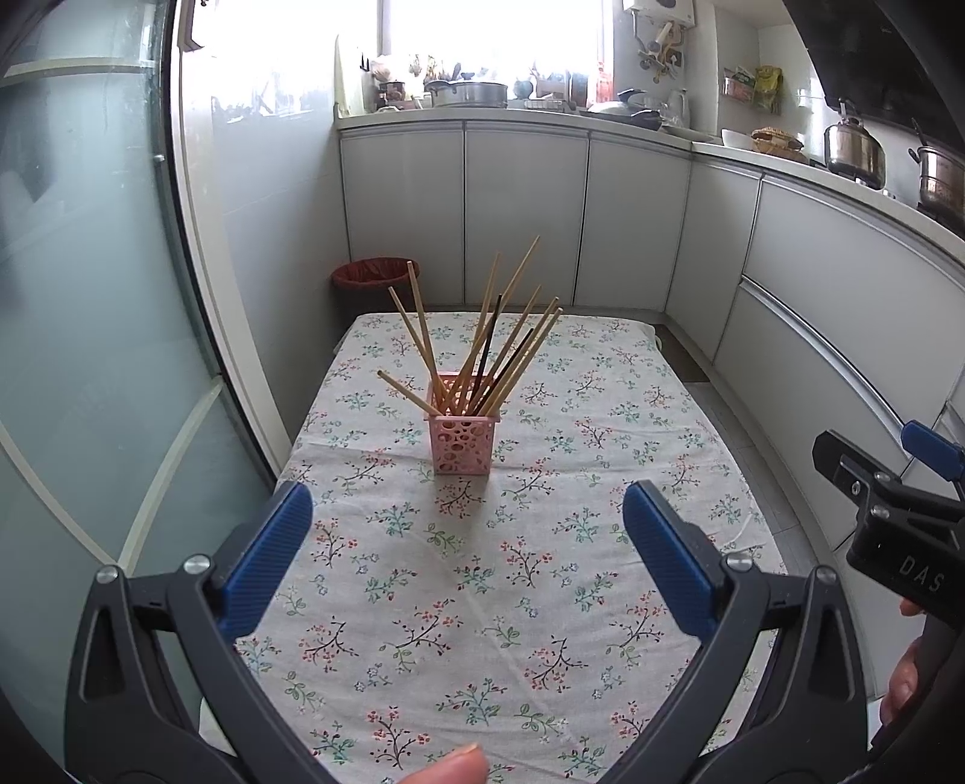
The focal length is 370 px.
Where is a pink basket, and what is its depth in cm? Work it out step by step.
Pixel: (460, 442)
Edges: (431, 445), (493, 444)
Size in the image = √((493 - 431)² + (445 - 444)²) = 62 px
Physical size ≈ 6.7 cm
Depth = focal length · physical size / size in the image = 370 · 6.7 / 62 = 40.0 cm
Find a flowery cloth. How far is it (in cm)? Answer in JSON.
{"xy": [440, 613], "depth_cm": 29.0}
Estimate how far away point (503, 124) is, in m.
0.94
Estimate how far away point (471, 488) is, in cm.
41.5
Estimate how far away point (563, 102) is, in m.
1.17
